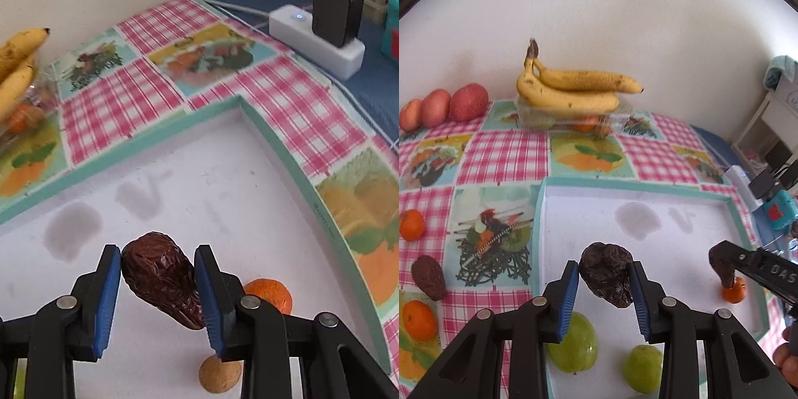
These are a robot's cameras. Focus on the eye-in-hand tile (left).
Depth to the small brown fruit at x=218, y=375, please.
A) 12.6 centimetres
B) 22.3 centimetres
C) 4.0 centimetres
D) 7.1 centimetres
A
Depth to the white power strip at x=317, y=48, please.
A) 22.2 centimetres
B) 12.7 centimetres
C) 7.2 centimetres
A
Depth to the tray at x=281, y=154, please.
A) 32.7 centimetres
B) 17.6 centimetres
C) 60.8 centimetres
B
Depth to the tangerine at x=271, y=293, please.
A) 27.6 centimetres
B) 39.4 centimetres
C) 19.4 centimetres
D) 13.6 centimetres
D
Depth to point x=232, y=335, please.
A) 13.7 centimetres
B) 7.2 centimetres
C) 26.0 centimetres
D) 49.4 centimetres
B
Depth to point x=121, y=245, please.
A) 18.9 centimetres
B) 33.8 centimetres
A
